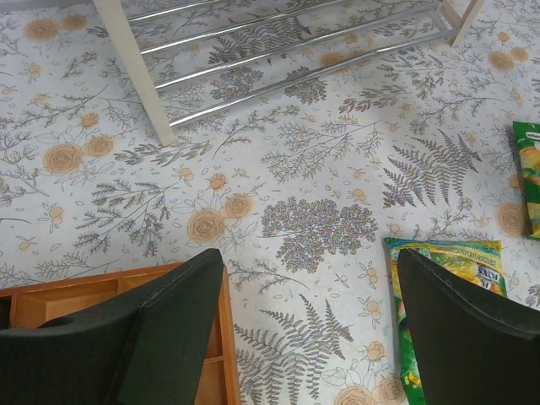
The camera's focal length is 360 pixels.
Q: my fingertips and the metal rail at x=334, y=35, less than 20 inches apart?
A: Yes
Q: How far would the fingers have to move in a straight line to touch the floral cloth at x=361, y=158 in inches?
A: Roughly 12.5 inches
